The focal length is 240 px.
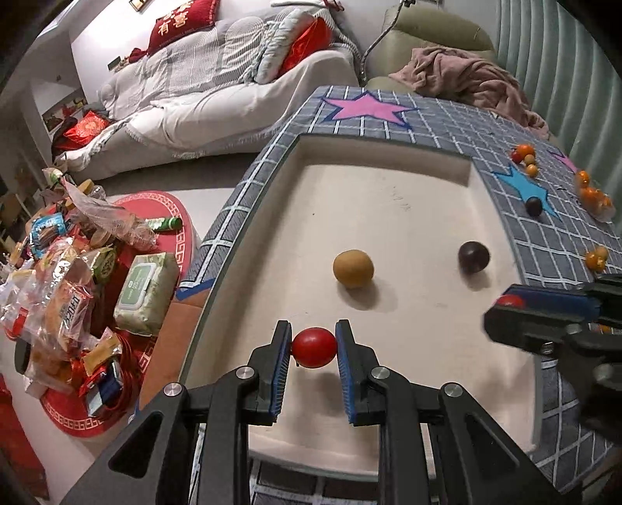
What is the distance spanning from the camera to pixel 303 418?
119 mm

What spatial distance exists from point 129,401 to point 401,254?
0.419 meters

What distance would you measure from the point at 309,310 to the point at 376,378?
8.7 centimetres

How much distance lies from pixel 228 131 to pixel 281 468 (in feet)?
3.890

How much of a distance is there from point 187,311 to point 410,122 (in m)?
0.433

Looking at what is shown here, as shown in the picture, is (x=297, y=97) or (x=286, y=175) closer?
(x=286, y=175)

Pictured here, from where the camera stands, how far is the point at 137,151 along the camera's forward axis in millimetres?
1084

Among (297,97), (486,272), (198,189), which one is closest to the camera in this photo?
(486,272)

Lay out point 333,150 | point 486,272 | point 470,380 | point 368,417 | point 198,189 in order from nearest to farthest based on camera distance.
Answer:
point 368,417, point 470,380, point 486,272, point 333,150, point 198,189

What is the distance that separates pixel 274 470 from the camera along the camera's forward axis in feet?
0.331

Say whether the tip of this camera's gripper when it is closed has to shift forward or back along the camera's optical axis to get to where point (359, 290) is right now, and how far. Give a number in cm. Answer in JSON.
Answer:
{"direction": "forward", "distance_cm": 3.3}

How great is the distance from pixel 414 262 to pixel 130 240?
0.560m

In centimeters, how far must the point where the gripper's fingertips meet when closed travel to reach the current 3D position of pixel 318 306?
3.0

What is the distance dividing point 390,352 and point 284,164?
185mm

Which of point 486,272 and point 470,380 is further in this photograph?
point 486,272

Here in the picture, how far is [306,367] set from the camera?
109mm

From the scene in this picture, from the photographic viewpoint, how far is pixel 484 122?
381 millimetres

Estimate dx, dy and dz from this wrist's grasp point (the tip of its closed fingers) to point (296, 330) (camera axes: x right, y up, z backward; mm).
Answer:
(-11, -7, -20)

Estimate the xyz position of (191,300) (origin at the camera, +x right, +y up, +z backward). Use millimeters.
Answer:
(-92, -26, -163)

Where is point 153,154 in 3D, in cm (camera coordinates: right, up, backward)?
(-96.7, 67.4, -109.9)

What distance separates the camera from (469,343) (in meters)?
0.134

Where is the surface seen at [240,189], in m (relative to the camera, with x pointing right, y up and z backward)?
(-0.076, 0.080, -0.233)

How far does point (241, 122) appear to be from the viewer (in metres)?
0.896

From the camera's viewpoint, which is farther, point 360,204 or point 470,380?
point 360,204

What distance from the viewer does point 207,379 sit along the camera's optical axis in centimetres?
12.2

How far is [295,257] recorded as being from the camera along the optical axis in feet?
0.606

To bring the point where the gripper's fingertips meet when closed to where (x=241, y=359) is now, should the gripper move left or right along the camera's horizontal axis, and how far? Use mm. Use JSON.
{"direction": "left", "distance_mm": 47}
